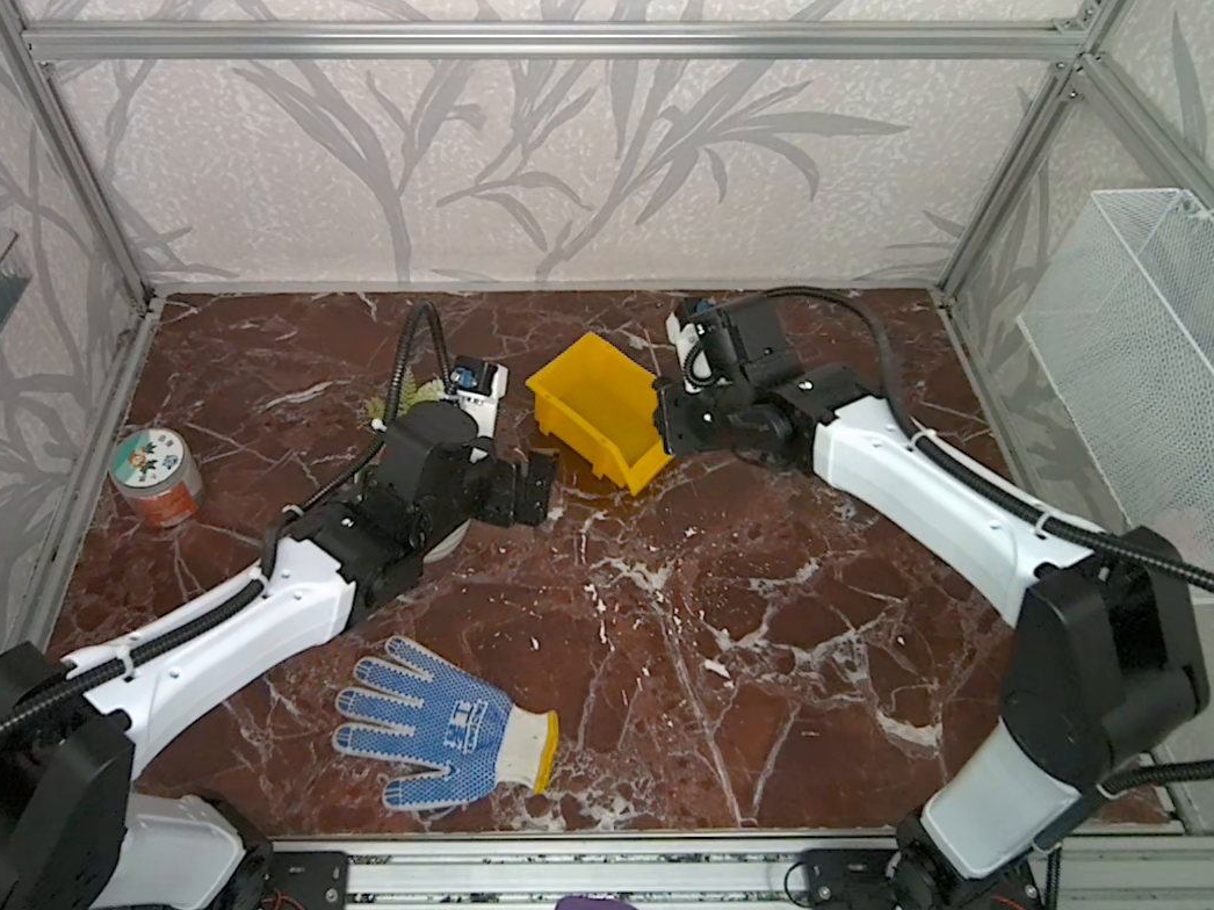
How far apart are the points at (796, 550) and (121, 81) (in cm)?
96.4
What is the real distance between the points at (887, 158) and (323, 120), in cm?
73.1
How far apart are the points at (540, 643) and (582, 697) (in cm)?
6.9
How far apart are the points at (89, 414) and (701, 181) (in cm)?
88.3
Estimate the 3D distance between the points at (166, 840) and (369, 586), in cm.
19.9
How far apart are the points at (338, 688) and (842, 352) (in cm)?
77.9
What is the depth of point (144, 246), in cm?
121.5
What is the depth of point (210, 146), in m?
1.09
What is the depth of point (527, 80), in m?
1.03
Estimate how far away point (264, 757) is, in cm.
83.5
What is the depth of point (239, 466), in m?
1.05
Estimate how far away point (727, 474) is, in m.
1.04
